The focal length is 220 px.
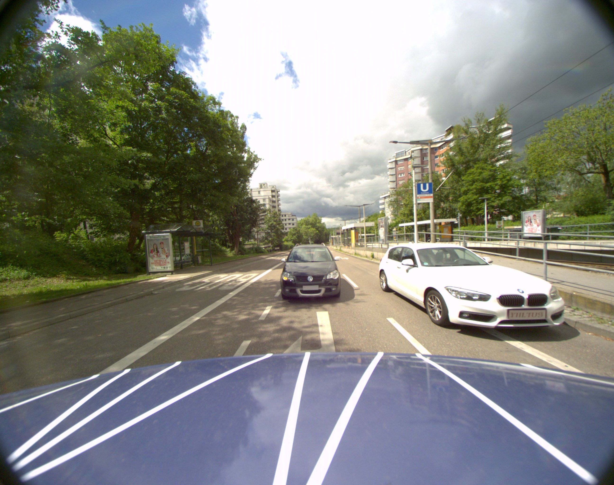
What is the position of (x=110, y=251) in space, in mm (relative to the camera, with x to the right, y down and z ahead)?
(-12708, 408, 13866)

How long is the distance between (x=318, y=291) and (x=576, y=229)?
30.0 metres

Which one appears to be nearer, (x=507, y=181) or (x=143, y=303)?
(x=143, y=303)

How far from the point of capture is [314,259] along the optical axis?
28.1 feet

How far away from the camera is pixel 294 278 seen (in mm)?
5481

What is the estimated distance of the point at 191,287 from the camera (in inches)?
360

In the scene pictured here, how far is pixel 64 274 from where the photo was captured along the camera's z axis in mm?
10905

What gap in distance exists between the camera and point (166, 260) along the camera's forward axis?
450 inches

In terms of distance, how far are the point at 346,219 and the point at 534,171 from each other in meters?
53.9

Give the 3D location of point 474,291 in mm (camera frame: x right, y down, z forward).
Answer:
(2634, 732, 3422)

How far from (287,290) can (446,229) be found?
1027 inches

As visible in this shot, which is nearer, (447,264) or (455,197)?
(447,264)

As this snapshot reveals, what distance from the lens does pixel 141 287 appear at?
873 cm

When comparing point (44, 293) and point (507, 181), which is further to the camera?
point (507, 181)

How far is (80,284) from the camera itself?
10501 mm

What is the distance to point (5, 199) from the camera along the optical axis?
46.3ft

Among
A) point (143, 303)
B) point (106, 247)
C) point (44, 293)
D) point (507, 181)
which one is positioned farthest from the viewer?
point (507, 181)

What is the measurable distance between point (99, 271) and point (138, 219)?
462cm

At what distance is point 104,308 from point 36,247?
10666 millimetres

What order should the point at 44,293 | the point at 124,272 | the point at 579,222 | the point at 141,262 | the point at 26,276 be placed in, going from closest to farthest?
1. the point at 44,293
2. the point at 26,276
3. the point at 124,272
4. the point at 141,262
5. the point at 579,222

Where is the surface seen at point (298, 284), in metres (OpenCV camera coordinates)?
(-0.24, 0.98, 5.36)

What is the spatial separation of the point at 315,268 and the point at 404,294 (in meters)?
2.33

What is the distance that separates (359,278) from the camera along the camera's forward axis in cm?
968
